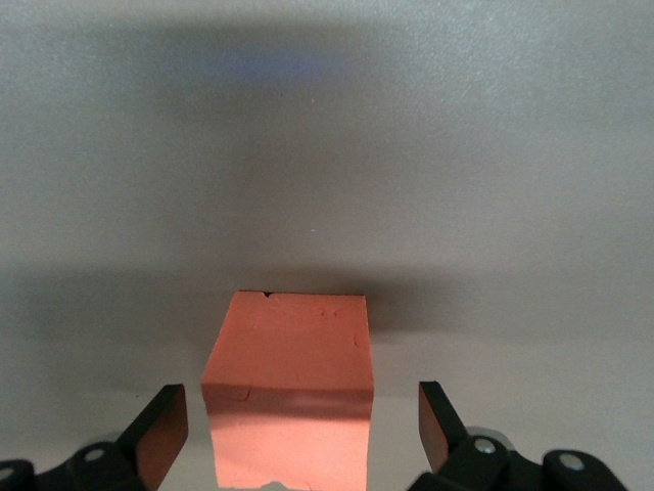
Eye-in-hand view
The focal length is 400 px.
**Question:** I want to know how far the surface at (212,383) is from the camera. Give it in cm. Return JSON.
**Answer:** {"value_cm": 14.9}

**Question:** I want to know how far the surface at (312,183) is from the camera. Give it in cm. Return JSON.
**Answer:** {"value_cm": 16.9}

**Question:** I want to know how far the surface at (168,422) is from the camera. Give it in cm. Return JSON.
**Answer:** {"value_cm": 13.3}

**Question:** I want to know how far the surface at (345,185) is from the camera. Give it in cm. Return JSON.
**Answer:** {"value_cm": 16.9}

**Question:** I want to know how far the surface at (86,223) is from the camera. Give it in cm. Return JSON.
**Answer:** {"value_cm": 18.0}

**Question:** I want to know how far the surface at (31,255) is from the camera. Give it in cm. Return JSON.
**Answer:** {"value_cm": 18.9}

